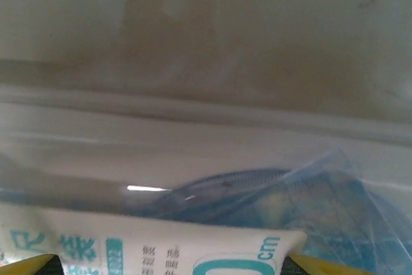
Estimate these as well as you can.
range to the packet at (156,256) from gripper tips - 0.7 centimeters.
